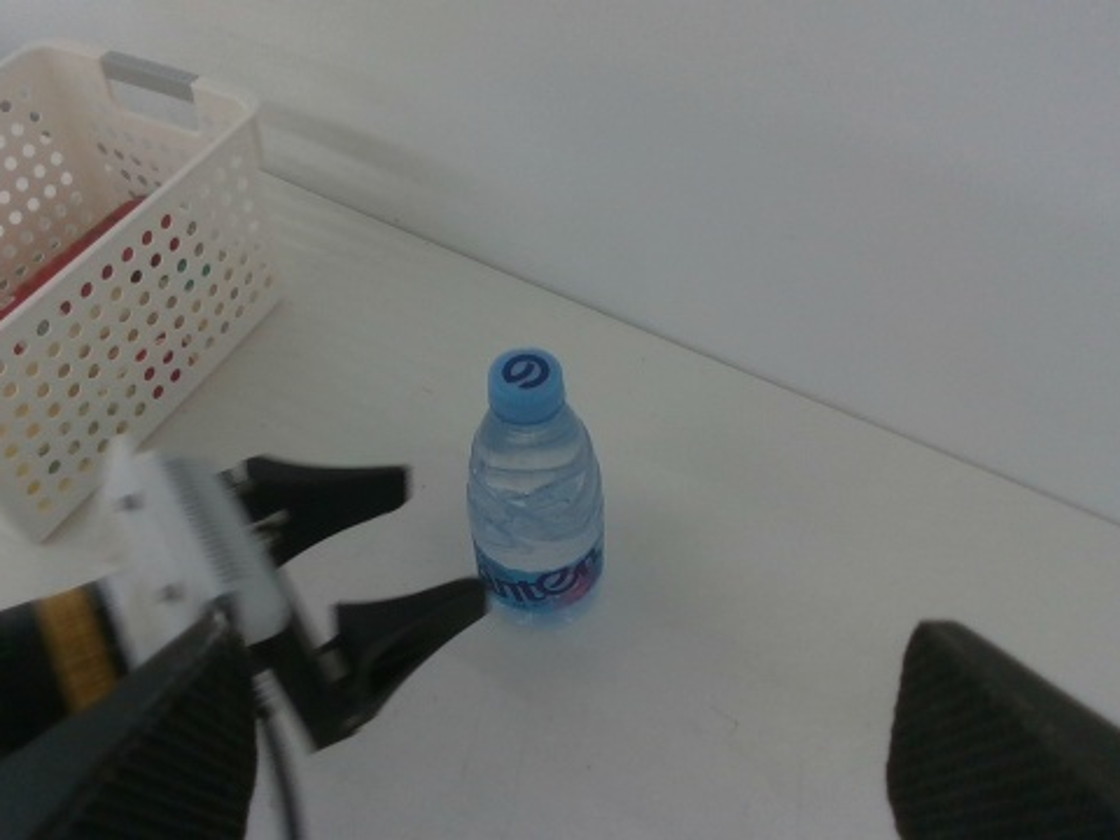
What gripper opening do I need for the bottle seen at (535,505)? 61mm
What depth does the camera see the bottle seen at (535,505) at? 468mm
